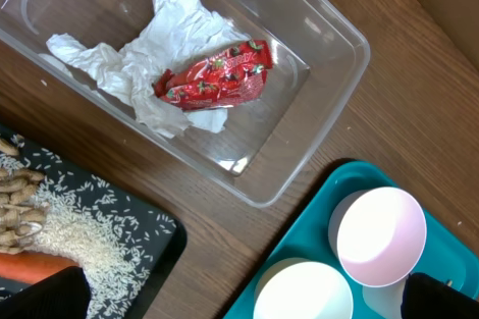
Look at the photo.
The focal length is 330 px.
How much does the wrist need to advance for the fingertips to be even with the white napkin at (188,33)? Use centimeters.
28.3 cm
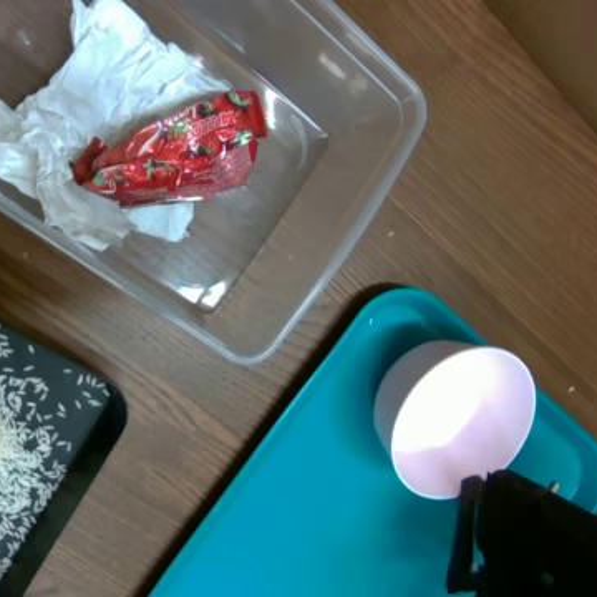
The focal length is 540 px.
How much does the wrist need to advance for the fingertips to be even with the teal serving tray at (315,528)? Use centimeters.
23.1 cm
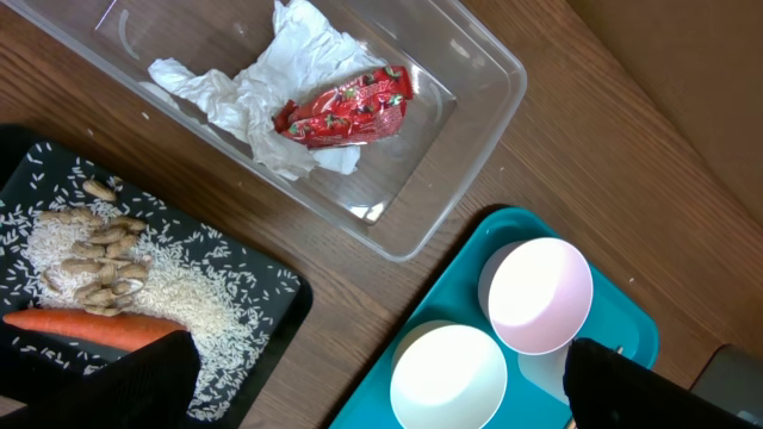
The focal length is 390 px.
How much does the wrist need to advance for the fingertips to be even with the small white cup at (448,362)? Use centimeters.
22.7 cm
